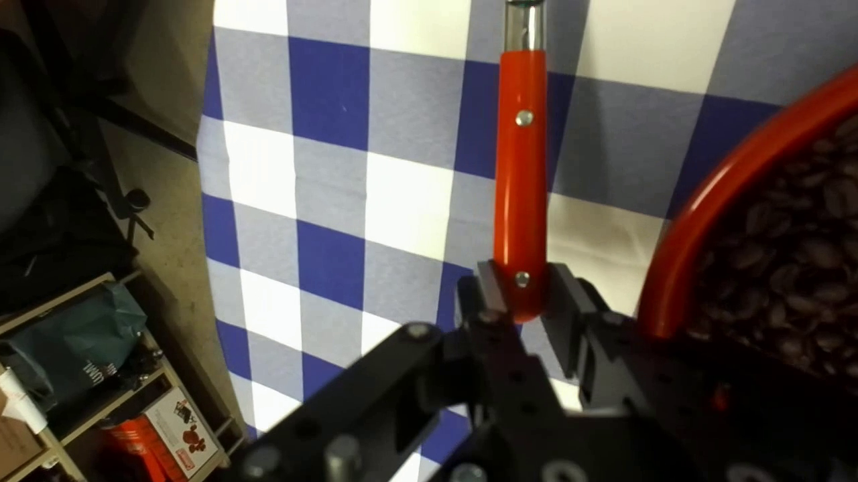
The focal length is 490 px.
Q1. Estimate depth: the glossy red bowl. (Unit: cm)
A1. 11

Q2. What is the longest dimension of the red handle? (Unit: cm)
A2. 9

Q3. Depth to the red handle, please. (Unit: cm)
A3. 16

